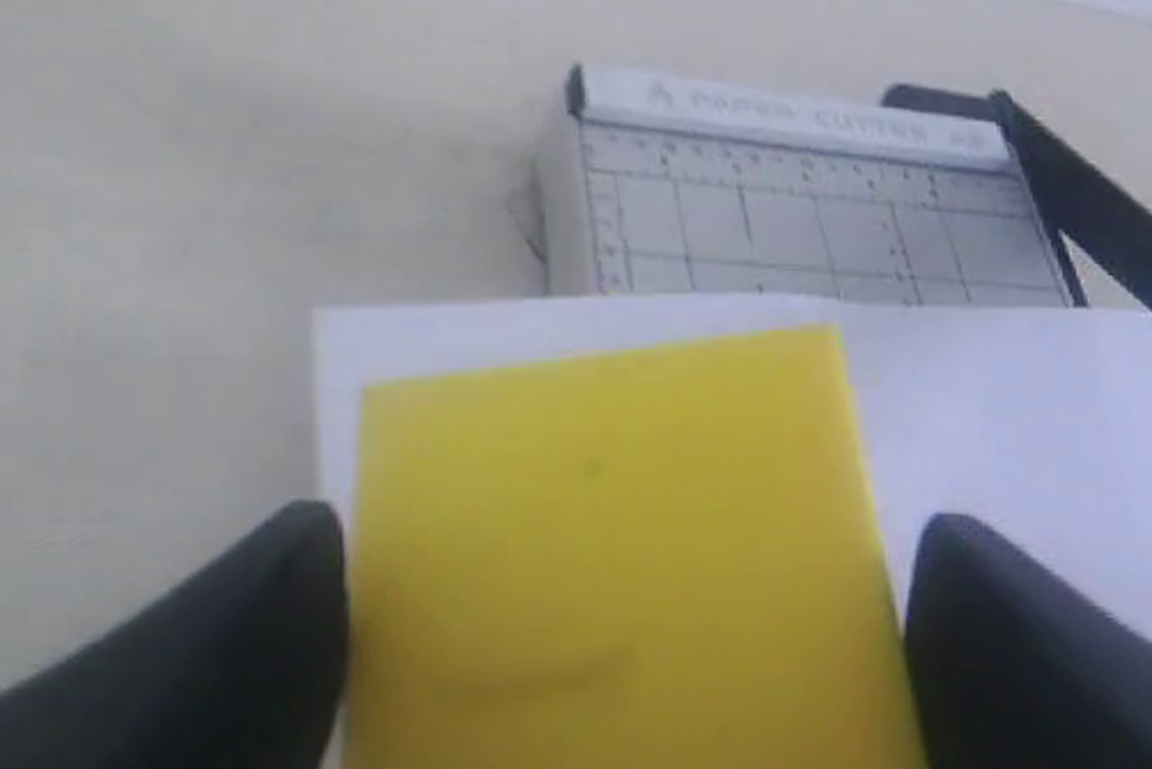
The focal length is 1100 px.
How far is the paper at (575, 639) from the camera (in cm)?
11.6
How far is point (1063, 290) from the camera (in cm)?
38.2
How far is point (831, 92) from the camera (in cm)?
45.7
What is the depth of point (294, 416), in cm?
29.9
